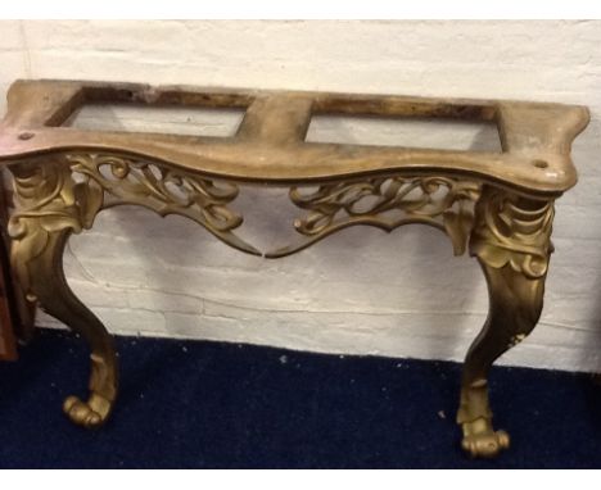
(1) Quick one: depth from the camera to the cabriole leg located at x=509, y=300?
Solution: ~254.7 centimeters
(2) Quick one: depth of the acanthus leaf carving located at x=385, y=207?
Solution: ~253.9 centimeters
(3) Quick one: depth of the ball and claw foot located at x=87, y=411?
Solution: ~297.8 centimeters
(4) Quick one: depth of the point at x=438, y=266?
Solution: ~302.1 centimeters
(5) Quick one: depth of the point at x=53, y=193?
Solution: ~258.7 centimeters
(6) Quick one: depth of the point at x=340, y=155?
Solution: ~242.7 centimeters
